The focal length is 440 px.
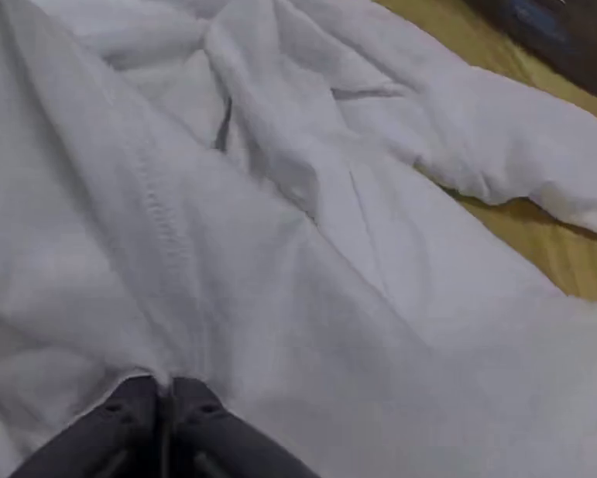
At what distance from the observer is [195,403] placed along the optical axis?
91mm

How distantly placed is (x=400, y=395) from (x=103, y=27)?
7.96 inches

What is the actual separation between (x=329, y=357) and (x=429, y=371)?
3.6 centimetres

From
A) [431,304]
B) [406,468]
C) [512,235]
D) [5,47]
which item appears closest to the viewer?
[5,47]

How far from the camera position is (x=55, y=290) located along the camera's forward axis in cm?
11.0

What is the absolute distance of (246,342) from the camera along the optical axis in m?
0.129

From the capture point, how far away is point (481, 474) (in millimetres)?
136

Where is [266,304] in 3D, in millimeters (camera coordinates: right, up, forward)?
(-9, -20, 133)

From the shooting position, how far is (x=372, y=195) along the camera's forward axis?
0.580 feet

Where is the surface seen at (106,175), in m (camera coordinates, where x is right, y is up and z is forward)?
(-0.054, 0.018, 0.117)

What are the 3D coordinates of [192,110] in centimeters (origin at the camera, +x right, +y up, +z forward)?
(-4.3, 5.4, 17.6)

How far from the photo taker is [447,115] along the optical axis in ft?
0.685

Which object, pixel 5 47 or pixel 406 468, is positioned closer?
pixel 5 47

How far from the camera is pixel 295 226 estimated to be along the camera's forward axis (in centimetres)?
14.2

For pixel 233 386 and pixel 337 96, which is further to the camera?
pixel 337 96

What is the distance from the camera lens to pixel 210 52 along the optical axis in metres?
0.193

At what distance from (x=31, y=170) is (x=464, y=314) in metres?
0.157

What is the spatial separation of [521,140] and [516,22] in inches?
8.93

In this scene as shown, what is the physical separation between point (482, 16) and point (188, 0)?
0.302 metres

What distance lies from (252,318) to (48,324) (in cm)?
6.0

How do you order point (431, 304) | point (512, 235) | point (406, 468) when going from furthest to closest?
point (512, 235)
point (431, 304)
point (406, 468)

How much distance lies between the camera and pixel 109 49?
6.89 inches
